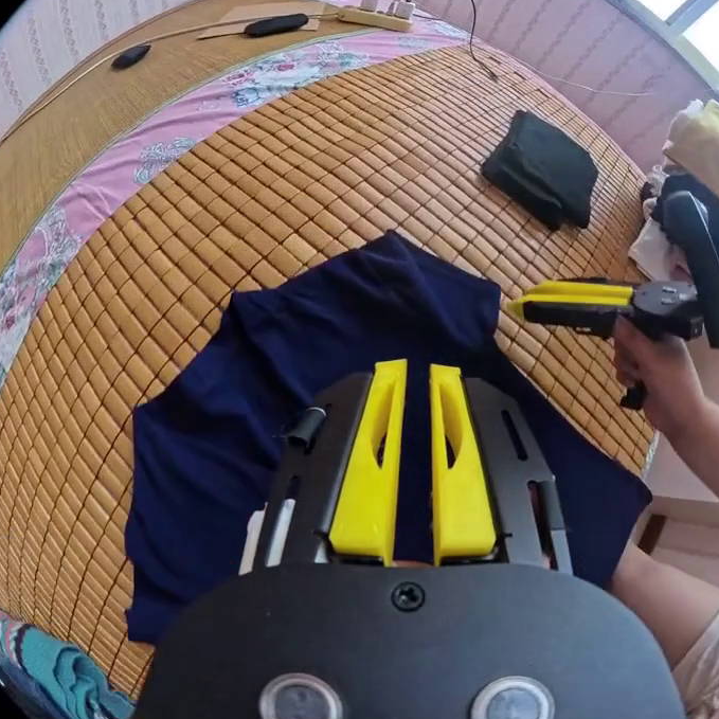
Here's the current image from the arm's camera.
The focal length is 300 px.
Question: The spot at pixel (389, 97) is how far from the camera? Measure in centimeters.
Answer: 52.6

Question: Can you estimate how far the spot at pixel (189, 213) is from the spot at pixel (279, 403)? Measure in centimeters.
Answer: 35.7

Question: Say the depth of the spot at pixel (279, 403). Measure in centimeters.
Answer: 38.4

